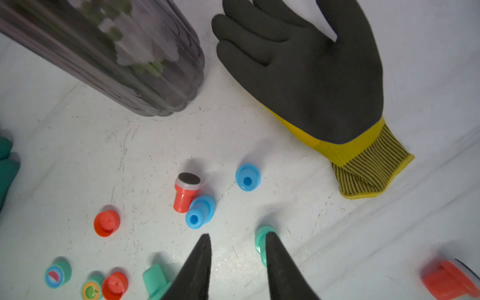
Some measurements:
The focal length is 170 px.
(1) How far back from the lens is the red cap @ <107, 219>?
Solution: It's about 7.8 inches away.
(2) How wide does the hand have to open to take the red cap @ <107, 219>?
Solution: Roughly 1.2 inches.
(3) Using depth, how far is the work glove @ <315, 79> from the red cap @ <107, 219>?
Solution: Approximately 10.7 inches.
